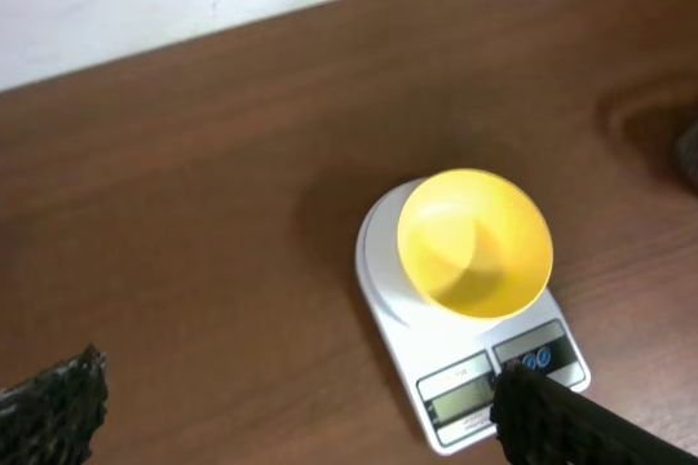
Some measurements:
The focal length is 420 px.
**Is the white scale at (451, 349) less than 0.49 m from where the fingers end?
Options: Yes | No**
Yes

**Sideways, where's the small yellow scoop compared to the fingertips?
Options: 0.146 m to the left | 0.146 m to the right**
0.146 m to the right

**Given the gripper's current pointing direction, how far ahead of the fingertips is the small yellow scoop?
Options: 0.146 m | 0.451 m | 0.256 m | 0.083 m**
0.256 m

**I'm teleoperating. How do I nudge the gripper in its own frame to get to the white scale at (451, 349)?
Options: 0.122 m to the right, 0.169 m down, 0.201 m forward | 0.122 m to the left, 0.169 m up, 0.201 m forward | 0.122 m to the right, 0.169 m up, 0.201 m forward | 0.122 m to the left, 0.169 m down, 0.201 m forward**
0.122 m to the right, 0.169 m down, 0.201 m forward

